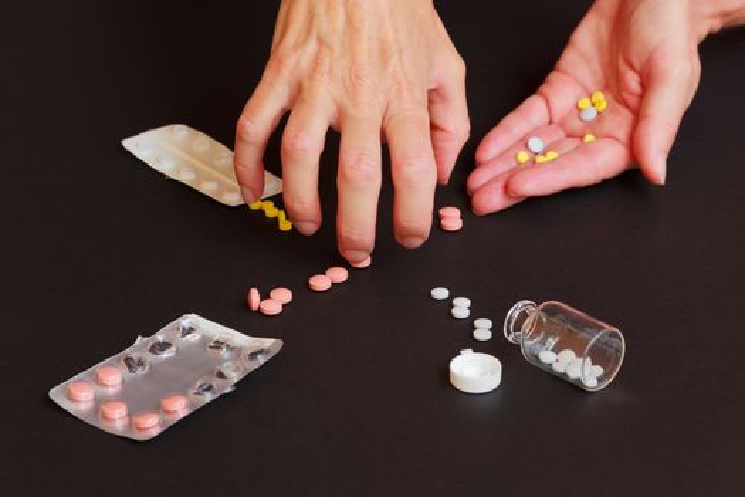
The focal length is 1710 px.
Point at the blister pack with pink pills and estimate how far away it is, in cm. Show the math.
Location: (163, 377)
Edges: (70, 411), (277, 340)
Apparent span = sqrt((277 - 70)^2 + (411 - 340)^2) = 219 px
Real span ≈ 9.0 cm
Distance = focal length * real span / apparent span = 1710 * 9.0 / 219 = 70.3 cm
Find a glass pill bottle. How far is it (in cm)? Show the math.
Location: (566, 342)
Edges: (507, 314), (619, 368)
Apparent span = sqrt((619 - 507)^2 + (368 - 314)^2) = 124 px
Real span ≈ 5.2 cm
Distance = focal length * real span / apparent span = 1710 * 5.2 / 124 = 71.7 cm
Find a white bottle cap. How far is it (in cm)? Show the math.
Location: (476, 372)
Edges: (450, 369), (501, 374)
Apparent span = sqrt((501 - 450)^2 + (374 - 369)^2) = 51 px
Real span ≈ 2.1 cm
Distance = focal length * real span / apparent span = 1710 * 2.1 / 51 = 70.4 cm
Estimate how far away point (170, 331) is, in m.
0.73
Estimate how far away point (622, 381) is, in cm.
70.6
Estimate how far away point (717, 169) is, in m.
0.87
